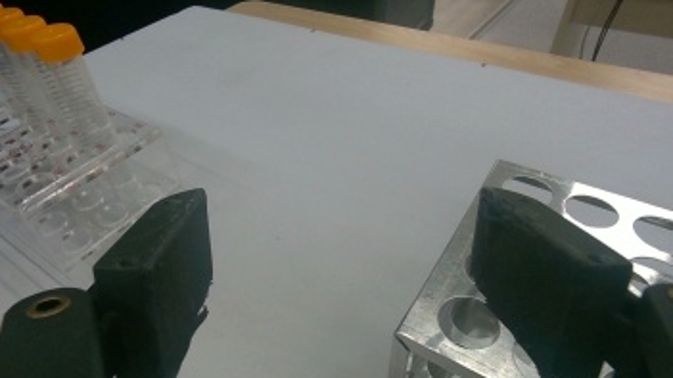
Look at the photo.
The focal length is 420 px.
- width of the orange cap near (56, 41): 21 mm
- the orange cap near (56, 41) range from camera: 194 mm
